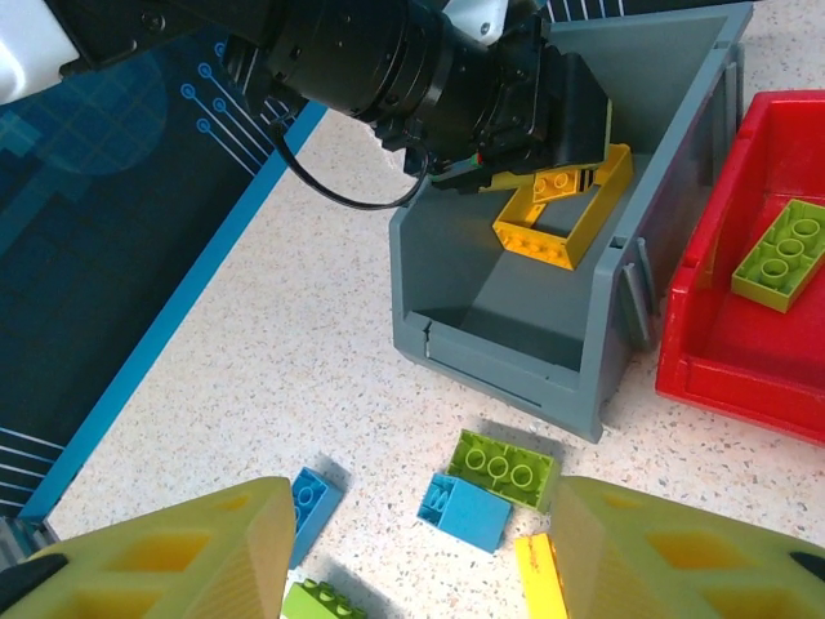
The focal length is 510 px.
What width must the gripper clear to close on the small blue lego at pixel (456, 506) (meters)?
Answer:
I'd say 0.031 meters.
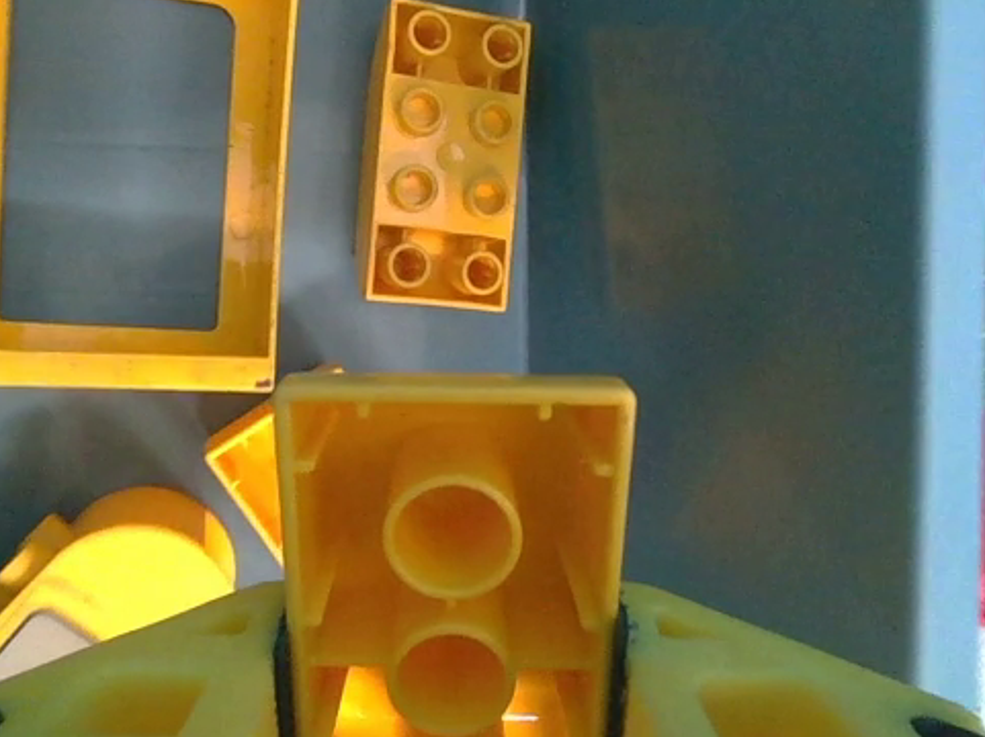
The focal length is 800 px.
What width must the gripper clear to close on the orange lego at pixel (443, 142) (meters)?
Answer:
I'd say 0.034 meters.
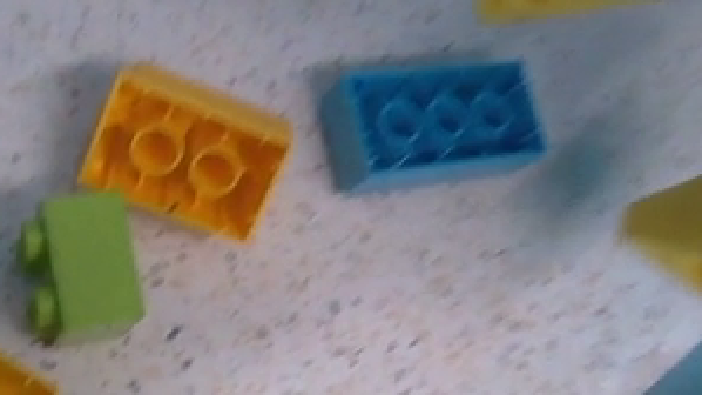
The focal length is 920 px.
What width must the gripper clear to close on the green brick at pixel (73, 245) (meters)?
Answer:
I'd say 0.025 meters.
